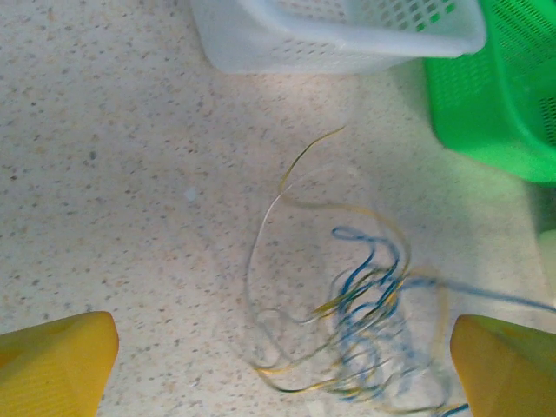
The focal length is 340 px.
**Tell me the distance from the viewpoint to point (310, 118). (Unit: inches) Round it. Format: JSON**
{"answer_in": 12}

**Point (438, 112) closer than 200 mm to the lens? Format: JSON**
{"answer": false}

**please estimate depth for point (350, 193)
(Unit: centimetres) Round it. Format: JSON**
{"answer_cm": 31}

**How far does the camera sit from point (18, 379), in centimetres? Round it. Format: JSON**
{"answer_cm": 6}

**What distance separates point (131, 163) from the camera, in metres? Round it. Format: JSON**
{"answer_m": 0.21}

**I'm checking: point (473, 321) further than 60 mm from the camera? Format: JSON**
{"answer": true}

